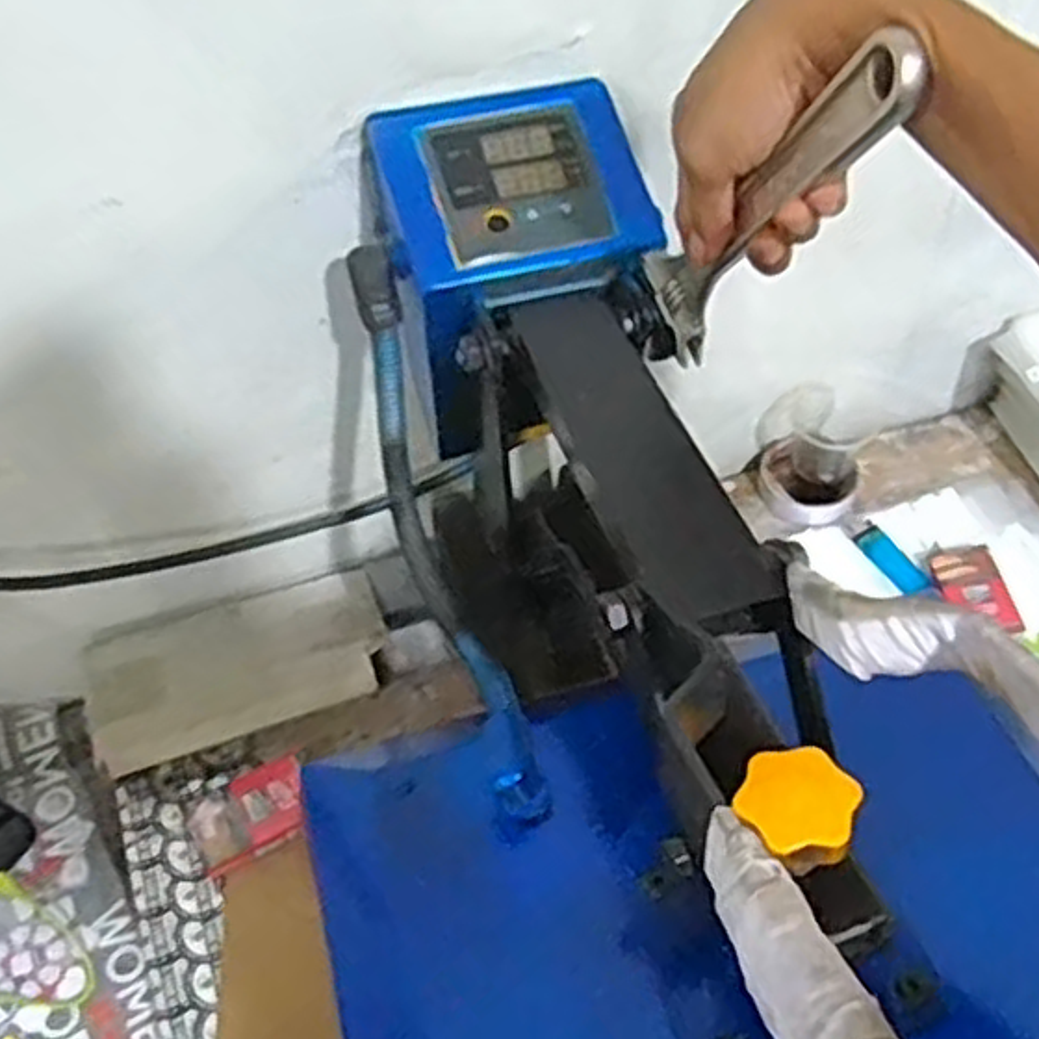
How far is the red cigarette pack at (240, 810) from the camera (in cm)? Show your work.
Edges: (195, 844), (302, 785)
Actual span across the line of sight: about 7.9 cm
Span in pixels = sqrt((302 - 195)^2 + (844 - 785)^2) = 122 px
Focal length: about 1110 px
Distance = focal length * actual span / span in pixels = 1110 * 7.9 / 122 = 71.9 cm
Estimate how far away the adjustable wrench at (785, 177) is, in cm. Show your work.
Edges: (923, 43), (650, 353)
Actual span across the line of sight: about 16.8 cm
Span in pixels = sqrt((923 - 650)^2 + (353 - 43)^2) = 413 px
Distance = focal length * actual span / span in pixels = 1110 * 16.8 / 413 = 45.2 cm
